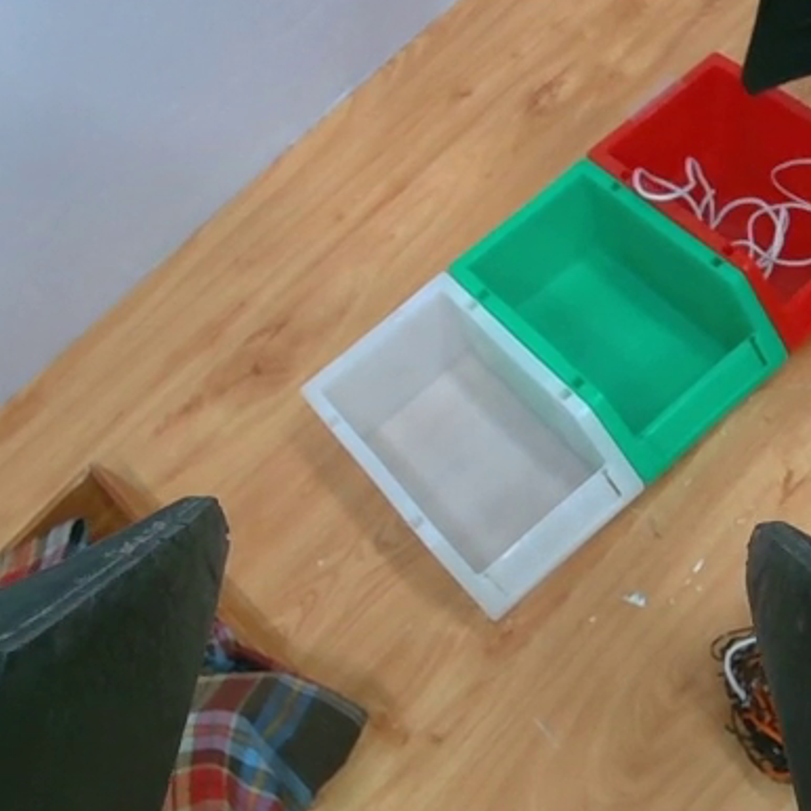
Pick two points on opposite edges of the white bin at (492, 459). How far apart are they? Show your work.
True span: about 18.6 cm
Edge pixels: (380, 325), (571, 554)
Span in pixels = sqrt((571 - 380)^2 + (554 - 325)^2) = 298 px
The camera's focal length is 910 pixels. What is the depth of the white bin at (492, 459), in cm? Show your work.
Depth = focal length * true span / span in pixels = 910 * 18.6 / 298 = 56.8 cm
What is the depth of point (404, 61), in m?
0.792
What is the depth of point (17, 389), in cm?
72.7
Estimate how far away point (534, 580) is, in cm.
53.3
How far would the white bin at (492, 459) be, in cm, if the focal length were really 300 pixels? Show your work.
Depth = focal length * true span / span in pixels = 300 * 18.6 / 298 = 18.7 cm
